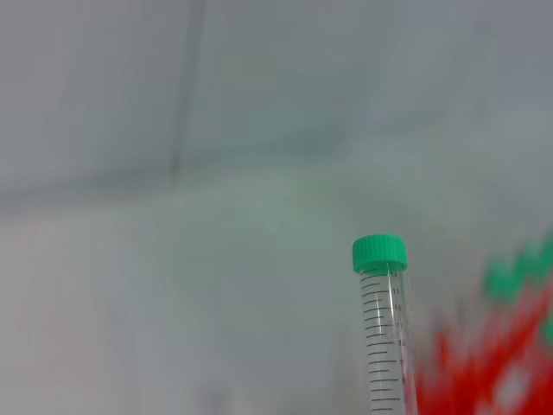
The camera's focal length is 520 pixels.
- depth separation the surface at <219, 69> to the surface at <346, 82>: 0.110m
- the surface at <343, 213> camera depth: 0.516m
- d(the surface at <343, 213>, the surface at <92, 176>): 0.234m
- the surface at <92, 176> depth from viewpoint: 0.431m
